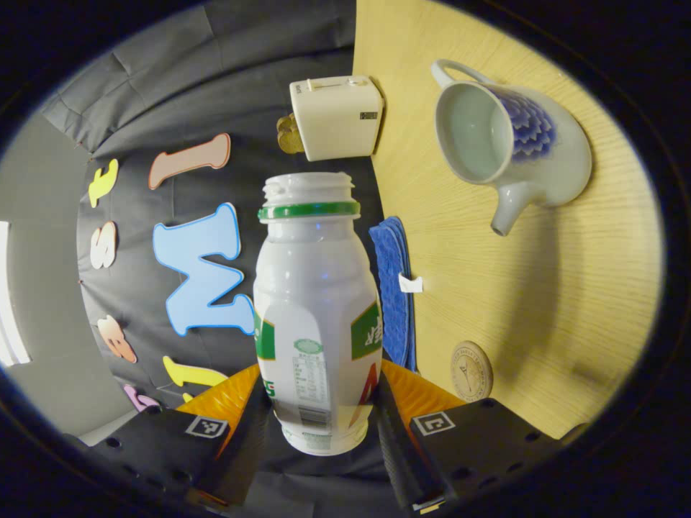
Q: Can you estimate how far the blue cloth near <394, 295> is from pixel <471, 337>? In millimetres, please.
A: 240 millimetres
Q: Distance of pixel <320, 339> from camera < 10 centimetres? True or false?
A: true
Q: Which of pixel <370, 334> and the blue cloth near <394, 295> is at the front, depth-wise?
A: pixel <370, 334>
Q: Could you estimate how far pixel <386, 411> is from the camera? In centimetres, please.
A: 7.8 centimetres
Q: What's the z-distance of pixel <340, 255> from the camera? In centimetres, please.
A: 8.1 centimetres
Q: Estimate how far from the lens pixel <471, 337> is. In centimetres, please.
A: 23.0 centimetres
